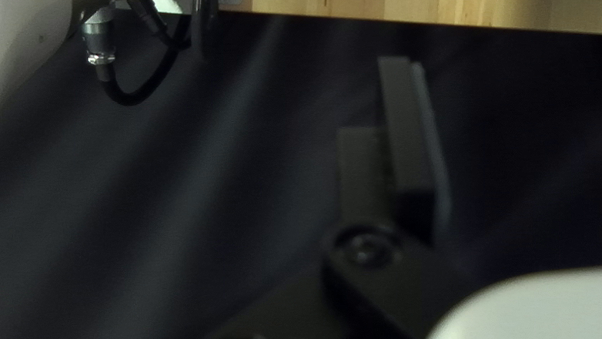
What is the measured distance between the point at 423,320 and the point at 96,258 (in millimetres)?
602

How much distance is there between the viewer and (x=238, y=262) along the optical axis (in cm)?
67.3

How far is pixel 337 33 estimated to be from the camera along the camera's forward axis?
3.392 feet

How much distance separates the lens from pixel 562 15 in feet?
1.672

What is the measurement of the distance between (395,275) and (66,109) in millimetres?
796

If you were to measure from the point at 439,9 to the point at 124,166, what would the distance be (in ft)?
1.212

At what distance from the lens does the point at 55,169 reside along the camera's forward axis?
2.496ft

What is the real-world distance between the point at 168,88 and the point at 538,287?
2.748 ft

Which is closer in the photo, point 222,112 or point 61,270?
point 61,270

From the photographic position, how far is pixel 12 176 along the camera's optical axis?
0.747 metres

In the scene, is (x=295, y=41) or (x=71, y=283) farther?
(x=295, y=41)

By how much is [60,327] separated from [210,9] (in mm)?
256

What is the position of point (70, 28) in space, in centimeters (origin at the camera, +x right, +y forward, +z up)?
(-11.3, 40.0, 7.0)

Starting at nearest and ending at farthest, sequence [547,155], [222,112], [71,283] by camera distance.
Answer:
[71,283]
[547,155]
[222,112]

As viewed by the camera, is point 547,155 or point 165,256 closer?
point 165,256

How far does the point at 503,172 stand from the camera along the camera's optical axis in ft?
2.462

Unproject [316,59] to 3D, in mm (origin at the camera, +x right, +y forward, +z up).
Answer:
(18, 972, 132)

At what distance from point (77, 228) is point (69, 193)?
0.051m

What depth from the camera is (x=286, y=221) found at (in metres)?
0.719

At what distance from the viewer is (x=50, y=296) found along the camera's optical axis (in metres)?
0.629

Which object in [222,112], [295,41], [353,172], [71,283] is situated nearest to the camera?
[353,172]

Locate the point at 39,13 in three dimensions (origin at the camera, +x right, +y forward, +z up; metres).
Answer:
(-0.116, 0.360, 0.069)

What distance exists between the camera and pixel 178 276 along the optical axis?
65.3cm
